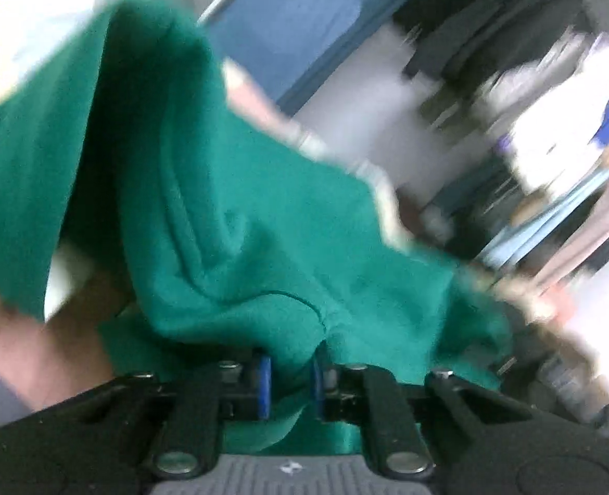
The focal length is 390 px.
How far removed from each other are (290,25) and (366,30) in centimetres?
91.5

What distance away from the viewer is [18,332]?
0.677 feet

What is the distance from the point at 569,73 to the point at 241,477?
6.069 ft

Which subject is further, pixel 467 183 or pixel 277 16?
pixel 467 183

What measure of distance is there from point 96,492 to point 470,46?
1540 millimetres

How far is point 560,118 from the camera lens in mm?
1232

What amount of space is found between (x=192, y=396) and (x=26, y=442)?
4.1 cm

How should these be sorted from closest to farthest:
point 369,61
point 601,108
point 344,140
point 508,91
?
point 601,108 → point 508,91 → point 369,61 → point 344,140

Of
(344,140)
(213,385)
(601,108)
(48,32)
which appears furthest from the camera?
(344,140)

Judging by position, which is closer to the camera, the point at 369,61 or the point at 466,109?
the point at 466,109

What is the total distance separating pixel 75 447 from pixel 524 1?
64.45 inches

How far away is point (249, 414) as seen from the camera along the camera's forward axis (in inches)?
3.67

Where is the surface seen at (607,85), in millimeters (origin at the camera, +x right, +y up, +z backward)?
(1234, 667, -1130)

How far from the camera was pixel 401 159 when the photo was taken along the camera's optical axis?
257.0 centimetres

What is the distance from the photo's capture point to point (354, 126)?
8.040 ft

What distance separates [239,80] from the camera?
2.610 ft

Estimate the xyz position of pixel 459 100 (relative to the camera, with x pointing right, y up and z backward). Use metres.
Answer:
(0.869, 0.827, -1.972)

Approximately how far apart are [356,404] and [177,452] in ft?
0.163

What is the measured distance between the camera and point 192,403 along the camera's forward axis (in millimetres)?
82

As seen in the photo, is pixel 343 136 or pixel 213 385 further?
pixel 343 136

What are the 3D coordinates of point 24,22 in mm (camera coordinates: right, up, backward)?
(-350, 289, -337)

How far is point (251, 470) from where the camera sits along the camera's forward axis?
0.201 ft

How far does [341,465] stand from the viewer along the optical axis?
6.3 cm
